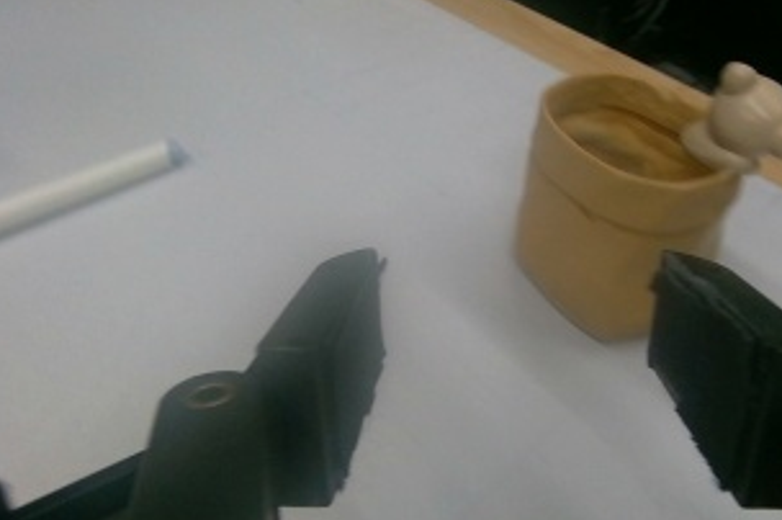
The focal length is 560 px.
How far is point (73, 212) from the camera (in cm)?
24.8
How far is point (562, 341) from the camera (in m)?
0.225
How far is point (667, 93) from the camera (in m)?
0.219
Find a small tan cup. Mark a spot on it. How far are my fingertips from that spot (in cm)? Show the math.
Where the fingertips would meet: pixel (516, 320), depth: about 11.2 cm
Small tan cup: pixel (626, 202), depth: about 18.1 cm
Ahead = object depth - fingertip depth = 18.1 - 11.2 = 6.9 cm
Right of the fingertips: about 4.1 cm
Down from the fingertips: about -3.3 cm
Straight-line distance = sqrt(ahead^2 + right^2 + down^2) = sqrt(6.9^2 + 4.1^2 + (-3.3)^2) = 8.7 cm
